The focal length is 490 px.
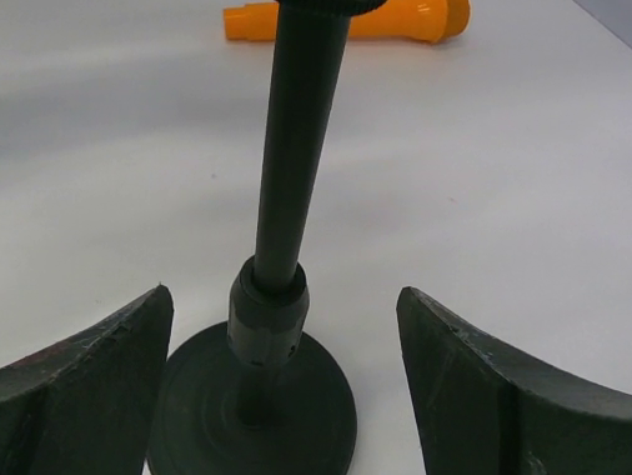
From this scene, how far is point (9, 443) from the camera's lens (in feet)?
0.205

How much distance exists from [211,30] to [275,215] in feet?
1.310

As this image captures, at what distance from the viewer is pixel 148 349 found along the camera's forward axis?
122 mm

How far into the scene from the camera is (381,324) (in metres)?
0.301

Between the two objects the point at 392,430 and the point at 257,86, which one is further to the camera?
the point at 257,86

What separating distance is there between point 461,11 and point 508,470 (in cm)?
46.8

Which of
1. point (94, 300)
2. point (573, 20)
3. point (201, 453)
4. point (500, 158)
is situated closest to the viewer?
point (201, 453)

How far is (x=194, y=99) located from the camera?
39.3cm

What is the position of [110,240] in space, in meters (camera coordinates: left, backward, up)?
(0.131, -0.307, -0.002)

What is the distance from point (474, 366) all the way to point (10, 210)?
31.7 centimetres

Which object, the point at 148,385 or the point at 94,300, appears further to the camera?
the point at 94,300

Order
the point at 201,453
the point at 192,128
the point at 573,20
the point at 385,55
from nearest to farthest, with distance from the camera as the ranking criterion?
the point at 201,453 → the point at 192,128 → the point at 385,55 → the point at 573,20

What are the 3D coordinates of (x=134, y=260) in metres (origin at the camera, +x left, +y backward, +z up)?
(0.113, -0.301, -0.014)

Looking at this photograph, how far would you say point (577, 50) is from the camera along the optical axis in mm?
520

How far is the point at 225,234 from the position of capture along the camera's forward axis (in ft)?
1.056

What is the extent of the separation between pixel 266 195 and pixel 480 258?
0.878ft

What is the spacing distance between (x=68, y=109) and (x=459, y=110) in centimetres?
32.3

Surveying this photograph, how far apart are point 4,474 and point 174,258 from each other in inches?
9.87

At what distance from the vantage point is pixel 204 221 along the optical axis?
0.325 meters

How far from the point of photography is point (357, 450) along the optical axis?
10.09 inches

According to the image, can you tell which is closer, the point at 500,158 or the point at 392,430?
the point at 392,430

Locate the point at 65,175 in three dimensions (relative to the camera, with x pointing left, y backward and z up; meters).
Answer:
(0.173, -0.331, 0.043)

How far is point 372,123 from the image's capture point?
40.6cm
